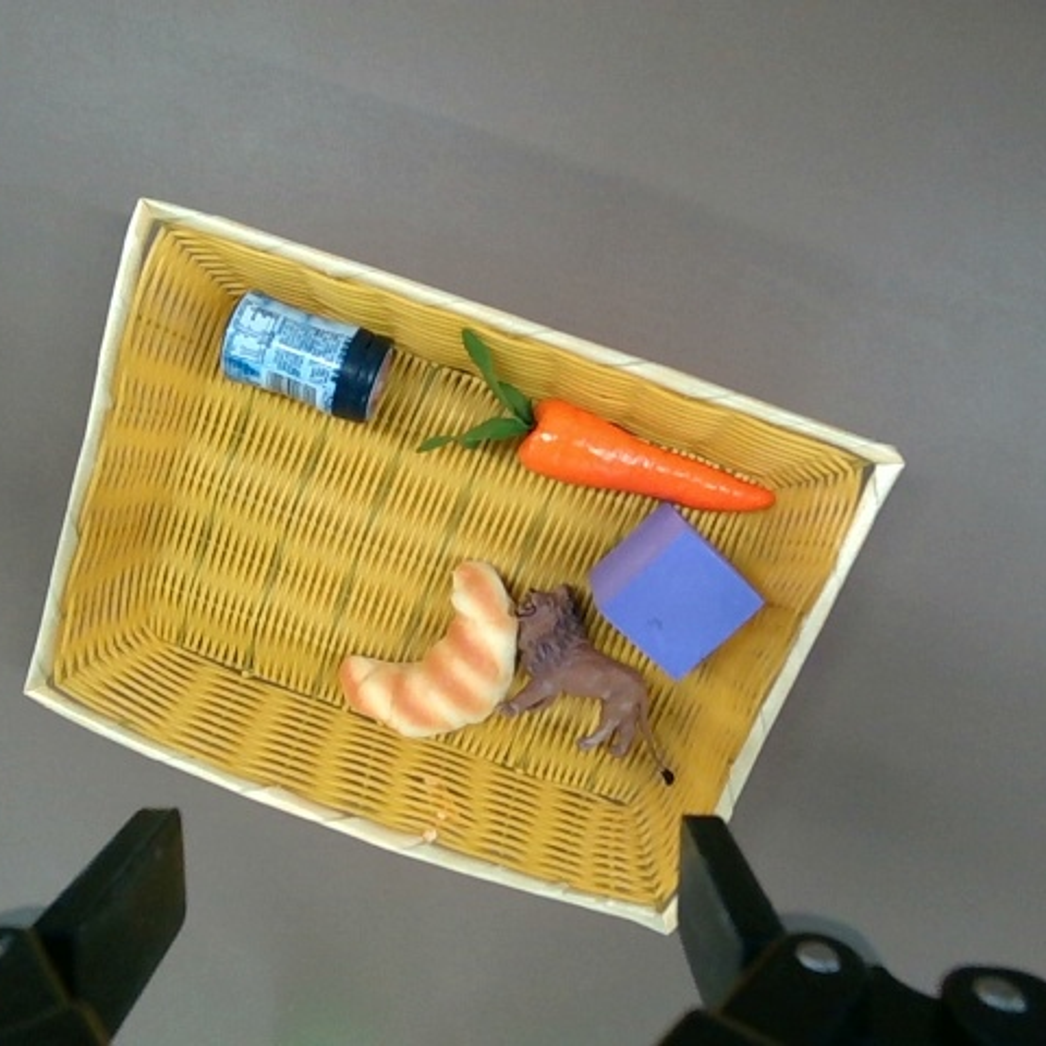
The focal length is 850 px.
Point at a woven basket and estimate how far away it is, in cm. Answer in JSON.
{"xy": [256, 539], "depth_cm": 49.9}
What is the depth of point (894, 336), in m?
0.456
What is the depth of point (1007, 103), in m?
0.428
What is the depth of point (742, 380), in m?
0.465
